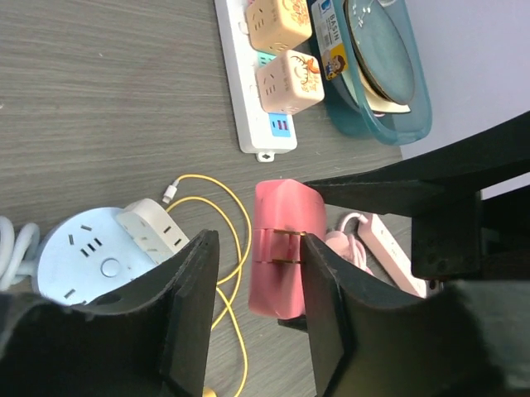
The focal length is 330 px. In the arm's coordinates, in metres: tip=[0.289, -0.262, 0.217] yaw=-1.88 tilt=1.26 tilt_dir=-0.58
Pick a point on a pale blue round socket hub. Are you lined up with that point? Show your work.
Pale blue round socket hub: pixel (89, 256)
Where the gripper would land if lowered straight down: (258, 240)
Error right in the picture: about -0.035 m
Error up in the picture: about 0.004 m
Picture right, in the arm's axes = (cos(yaw), sin(yaw)) = (cos(-1.88), sin(-1.88)) = (-0.304, -0.953)
Picture up, in the arm's axes = (-sin(yaw), cos(yaw)) = (0.953, -0.304)
Move = error right * picture right + error up * picture up = -0.035 * (-0.304, -0.953) + 0.004 * (0.953, -0.304) = (0.014, 0.032) m
Target = tip + move = (0.289, -0.262) + (0.014, 0.032) = (0.303, -0.230) m
Distance to move = sqrt(0.014^2 + 0.032^2) = 0.035 m
Lined up (within 0.02 m)? 0.035 >= 0.02, so no
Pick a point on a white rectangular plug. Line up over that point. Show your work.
White rectangular plug: pixel (374, 233)
Where the gripper would land if lowered straight down: (258, 240)
Error right in the picture: about 0.366 m
Error up in the picture: about 0.067 m
Picture right, in the arm's axes = (cos(yaw), sin(yaw)) = (cos(-1.88), sin(-1.88)) = (-0.304, -0.953)
Picture up, in the arm's axes = (-sin(yaw), cos(yaw)) = (0.953, -0.304)
Move = error right * picture right + error up * picture up = 0.366 * (-0.304, -0.953) + 0.067 * (0.953, -0.304) = (-0.047, -0.369) m
Target = tip + move = (0.289, -0.262) + (-0.047, -0.369) = (0.242, -0.631) m
Distance to move = sqrt((-0.047)^2 + (-0.369)^2) = 0.372 m
Lined up already (within 0.02 m)? 0.372 >= 0.02, so no
